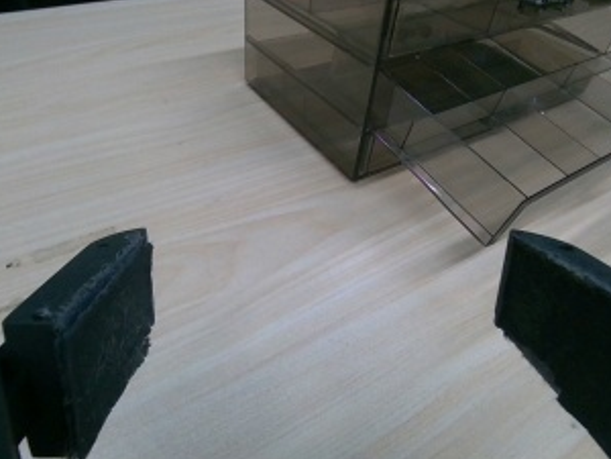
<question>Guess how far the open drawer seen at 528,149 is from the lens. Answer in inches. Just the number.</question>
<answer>12.1</answer>
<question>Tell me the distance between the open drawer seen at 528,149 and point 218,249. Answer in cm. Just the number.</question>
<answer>22.4</answer>
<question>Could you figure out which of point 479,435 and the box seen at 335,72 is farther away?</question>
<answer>box seen at 335,72</answer>
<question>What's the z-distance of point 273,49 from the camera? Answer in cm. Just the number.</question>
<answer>28.9</answer>
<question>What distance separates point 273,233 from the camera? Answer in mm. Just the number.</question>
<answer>233</answer>
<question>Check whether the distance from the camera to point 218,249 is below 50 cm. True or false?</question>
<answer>True</answer>
